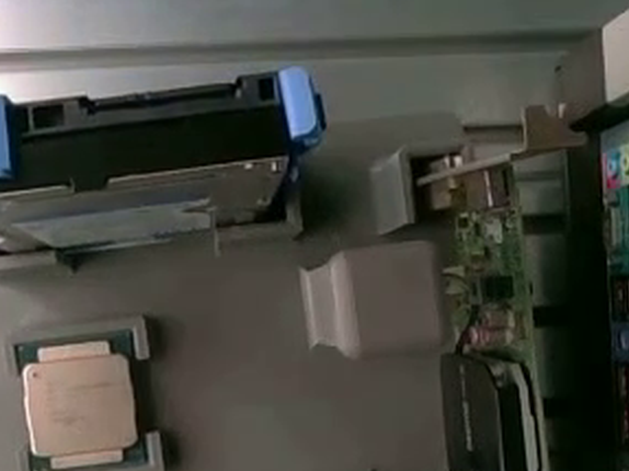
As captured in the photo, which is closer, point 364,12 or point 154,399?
point 154,399

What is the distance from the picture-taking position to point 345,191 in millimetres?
368

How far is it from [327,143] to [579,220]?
110 millimetres

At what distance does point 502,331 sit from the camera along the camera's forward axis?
0.306 meters

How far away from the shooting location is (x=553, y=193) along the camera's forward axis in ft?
1.262

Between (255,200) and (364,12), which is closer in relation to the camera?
(255,200)

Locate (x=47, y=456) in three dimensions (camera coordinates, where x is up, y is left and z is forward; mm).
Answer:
(-89, 107, 333)

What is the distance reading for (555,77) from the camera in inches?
15.38

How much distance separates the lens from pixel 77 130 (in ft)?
0.692

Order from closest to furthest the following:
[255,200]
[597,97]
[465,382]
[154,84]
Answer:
[255,200] → [465,382] → [597,97] → [154,84]

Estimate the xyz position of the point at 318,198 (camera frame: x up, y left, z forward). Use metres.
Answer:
(0.015, -0.001, 0.367)

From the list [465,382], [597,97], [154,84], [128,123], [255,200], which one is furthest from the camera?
[154,84]

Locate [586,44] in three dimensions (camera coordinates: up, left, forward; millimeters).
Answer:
(73, -104, 350)

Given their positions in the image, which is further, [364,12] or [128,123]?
[364,12]

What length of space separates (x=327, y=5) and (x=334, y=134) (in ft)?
0.192

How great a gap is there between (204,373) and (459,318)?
105 mm

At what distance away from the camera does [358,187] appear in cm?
36.9

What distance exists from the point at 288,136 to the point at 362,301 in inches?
1.84

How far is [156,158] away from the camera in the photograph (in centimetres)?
21.3

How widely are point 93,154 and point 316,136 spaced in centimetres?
5.5

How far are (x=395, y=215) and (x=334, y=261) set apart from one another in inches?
4.70

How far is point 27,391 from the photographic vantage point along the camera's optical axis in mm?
331

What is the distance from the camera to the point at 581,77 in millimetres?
356
